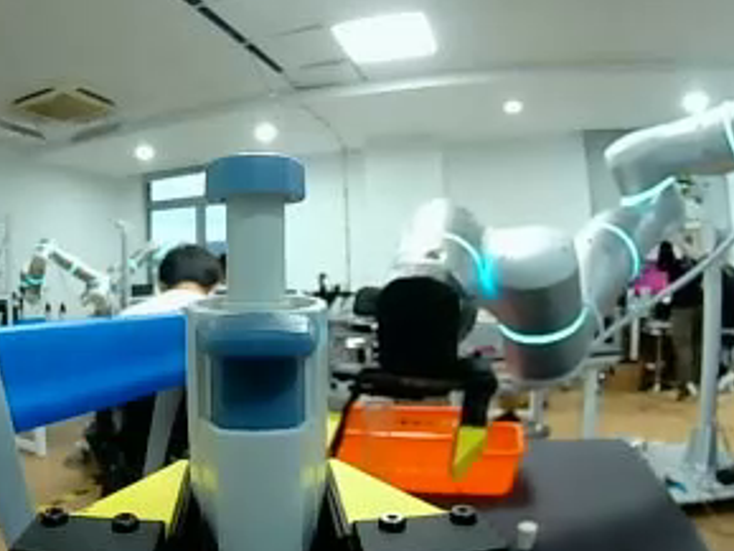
the surface at [148, 72] depth: 3.52 m
depth reading for the surface at [562, 153]: 5.31 m
more distant: the surface at [72, 427] or the surface at [72, 387]: the surface at [72, 427]
the surface at [194, 128] distance from viewpoint: 4.65 m
the surface at [311, 16] z-depth: 3.01 m
real distance the surface at [194, 128] to the surface at [148, 72]: 1.14 m
depth at the surface at [349, 16]: 3.05 m
